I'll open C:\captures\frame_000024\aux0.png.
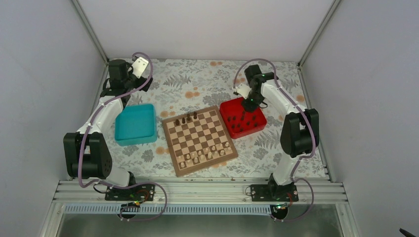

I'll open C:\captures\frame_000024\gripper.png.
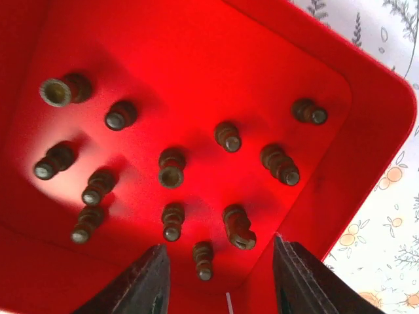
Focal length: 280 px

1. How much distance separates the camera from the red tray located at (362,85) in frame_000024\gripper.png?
Approx. 15.8 centimetres.
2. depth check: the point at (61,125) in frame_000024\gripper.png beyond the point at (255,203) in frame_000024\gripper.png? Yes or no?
No.
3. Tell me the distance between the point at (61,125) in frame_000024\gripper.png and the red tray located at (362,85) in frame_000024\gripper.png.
Approx. 17.6 centimetres.
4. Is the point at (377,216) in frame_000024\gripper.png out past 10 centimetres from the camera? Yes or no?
Yes.
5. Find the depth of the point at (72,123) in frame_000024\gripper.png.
Approx. 16.7 centimetres.
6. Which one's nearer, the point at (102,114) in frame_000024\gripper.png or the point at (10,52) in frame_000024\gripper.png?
The point at (10,52) in frame_000024\gripper.png.
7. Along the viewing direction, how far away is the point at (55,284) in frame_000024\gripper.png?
Approx. 16.4 centimetres.
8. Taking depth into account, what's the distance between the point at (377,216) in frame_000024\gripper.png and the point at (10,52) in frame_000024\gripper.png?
Approx. 25.3 centimetres.
